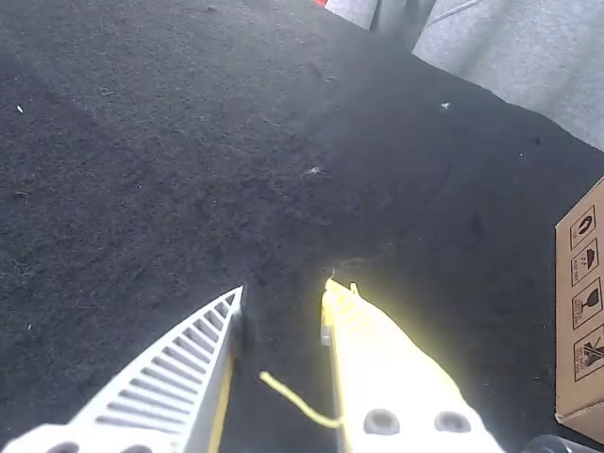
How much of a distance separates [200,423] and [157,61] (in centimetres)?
30.1

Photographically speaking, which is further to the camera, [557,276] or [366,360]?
[557,276]

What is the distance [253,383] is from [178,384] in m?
0.105

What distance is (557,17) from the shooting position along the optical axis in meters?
0.521

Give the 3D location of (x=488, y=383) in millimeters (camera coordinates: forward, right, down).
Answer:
(217, 99, 81)

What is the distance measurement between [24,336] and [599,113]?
2.175 ft

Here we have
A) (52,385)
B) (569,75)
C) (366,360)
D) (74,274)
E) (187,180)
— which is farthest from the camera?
(569,75)

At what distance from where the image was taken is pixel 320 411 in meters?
0.191

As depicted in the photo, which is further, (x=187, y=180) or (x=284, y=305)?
(x=187, y=180)

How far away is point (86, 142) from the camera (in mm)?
262

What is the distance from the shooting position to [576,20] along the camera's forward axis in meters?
0.512

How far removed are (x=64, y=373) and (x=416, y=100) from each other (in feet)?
1.055

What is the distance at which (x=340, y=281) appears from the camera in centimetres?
23.5

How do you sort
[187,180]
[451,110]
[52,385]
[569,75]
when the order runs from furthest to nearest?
[569,75] → [451,110] → [187,180] → [52,385]

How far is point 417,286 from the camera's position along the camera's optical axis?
0.806ft

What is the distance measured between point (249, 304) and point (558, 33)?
544 mm

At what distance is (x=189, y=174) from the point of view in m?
0.263

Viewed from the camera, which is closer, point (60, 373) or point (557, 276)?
point (60, 373)

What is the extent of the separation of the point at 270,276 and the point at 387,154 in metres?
0.142

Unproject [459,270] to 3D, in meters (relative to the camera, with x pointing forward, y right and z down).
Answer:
(0.259, 0.101, 0.028)

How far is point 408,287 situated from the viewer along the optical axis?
0.244m

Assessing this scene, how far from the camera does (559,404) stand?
0.702 feet

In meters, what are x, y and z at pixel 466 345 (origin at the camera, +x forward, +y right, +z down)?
(0.228, 0.093, 0.065)
